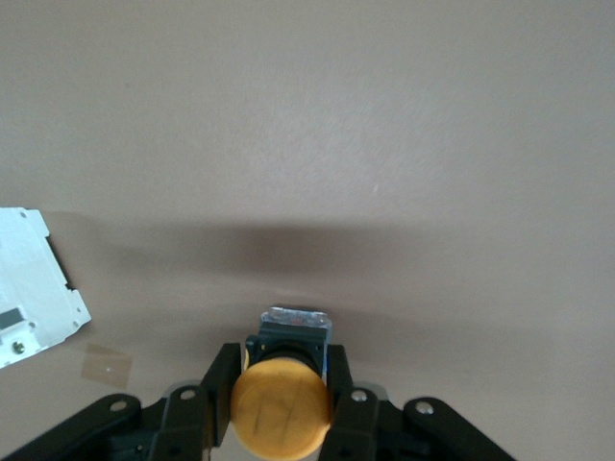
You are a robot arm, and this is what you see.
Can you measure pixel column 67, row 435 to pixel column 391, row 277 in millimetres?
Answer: 169 mm.
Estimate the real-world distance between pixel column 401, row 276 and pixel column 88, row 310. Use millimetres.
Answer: 190 mm.
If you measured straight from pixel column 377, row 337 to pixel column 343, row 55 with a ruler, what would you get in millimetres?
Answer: 166 mm.
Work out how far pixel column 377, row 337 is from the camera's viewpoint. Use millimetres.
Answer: 224 mm.
